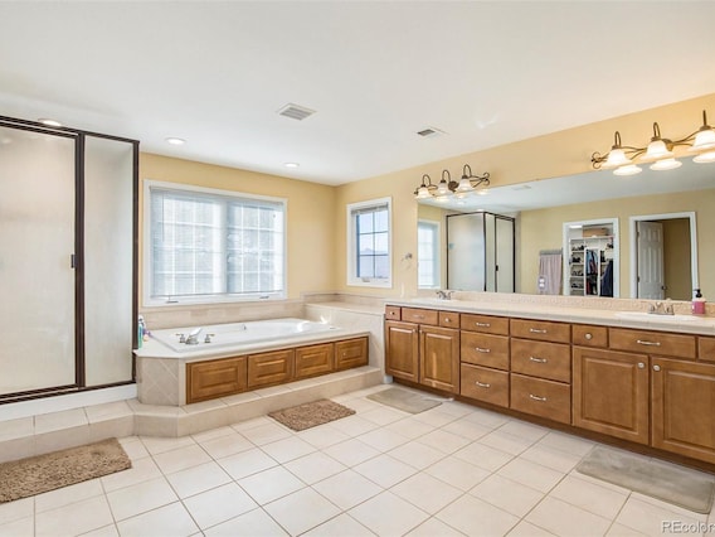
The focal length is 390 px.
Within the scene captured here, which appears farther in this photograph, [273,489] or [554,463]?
[554,463]

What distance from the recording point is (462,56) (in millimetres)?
2251

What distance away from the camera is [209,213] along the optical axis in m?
4.50

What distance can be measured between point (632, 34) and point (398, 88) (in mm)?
1283

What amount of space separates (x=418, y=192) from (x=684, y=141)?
2.30 metres

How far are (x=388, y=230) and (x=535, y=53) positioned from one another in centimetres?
290

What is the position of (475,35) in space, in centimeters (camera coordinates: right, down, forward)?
(61, -122, 207)

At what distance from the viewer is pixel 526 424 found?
132 inches

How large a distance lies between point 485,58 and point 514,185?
1.76 m

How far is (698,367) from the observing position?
8.34 ft

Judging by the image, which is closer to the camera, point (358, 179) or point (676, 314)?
point (676, 314)

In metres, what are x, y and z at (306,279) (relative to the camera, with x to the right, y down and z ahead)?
(-0.72, 0.15, 5.40)

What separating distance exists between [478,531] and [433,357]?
6.65ft

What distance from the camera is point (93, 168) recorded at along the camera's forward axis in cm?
323

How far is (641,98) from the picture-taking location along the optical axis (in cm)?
286

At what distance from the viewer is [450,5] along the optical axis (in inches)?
71.9

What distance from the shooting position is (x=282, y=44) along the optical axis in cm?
211

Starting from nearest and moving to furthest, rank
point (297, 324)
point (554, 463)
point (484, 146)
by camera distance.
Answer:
1. point (554, 463)
2. point (484, 146)
3. point (297, 324)

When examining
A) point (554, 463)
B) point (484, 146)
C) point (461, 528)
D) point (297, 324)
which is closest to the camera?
point (461, 528)

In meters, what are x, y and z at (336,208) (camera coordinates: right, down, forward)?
(-0.32, -0.89, 5.75)

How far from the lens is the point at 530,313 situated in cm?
324

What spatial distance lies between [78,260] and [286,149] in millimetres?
2126

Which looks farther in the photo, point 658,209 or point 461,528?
point 658,209
